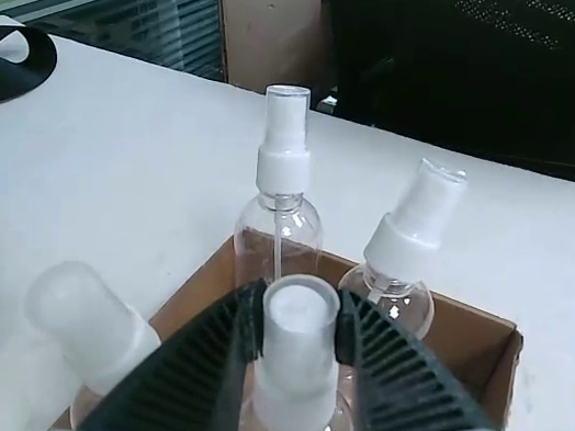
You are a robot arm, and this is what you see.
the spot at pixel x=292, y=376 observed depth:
13 cm
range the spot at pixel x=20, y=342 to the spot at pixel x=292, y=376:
22 cm
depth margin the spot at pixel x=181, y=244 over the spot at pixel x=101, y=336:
22 cm
